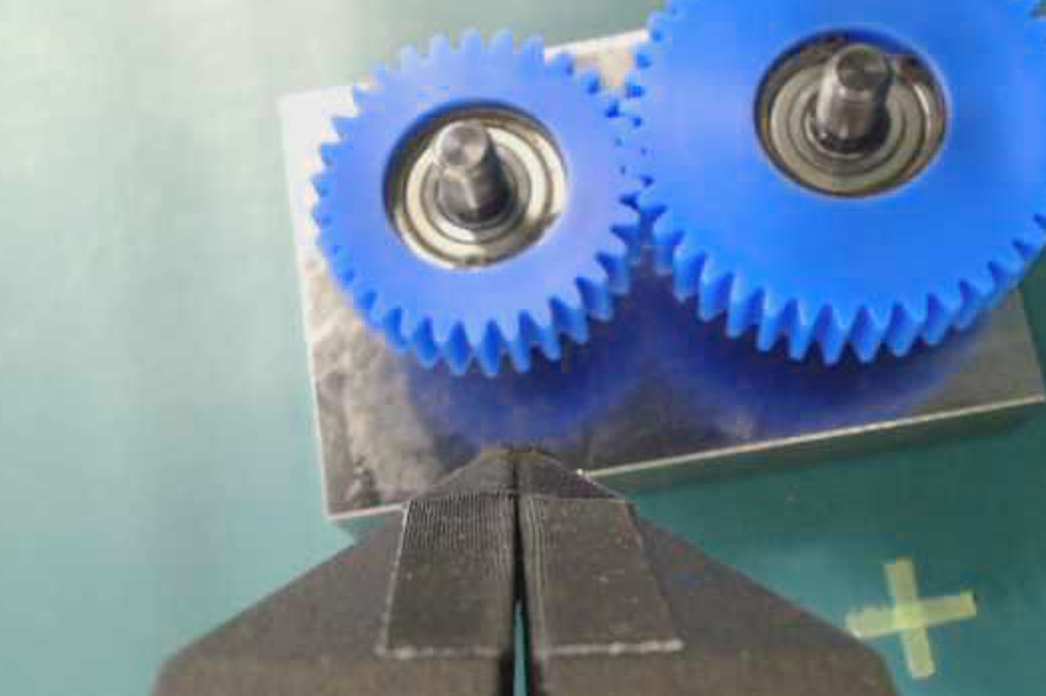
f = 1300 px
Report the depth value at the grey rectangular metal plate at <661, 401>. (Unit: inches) around 10.5 in
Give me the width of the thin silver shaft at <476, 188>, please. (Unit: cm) around 1.1 cm
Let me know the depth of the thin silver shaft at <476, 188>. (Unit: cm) around 23.0 cm
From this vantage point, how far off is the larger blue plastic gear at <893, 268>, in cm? around 22.6 cm
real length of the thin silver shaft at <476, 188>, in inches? around 0.7 in
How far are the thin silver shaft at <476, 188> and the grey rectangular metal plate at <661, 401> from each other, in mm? around 63 mm
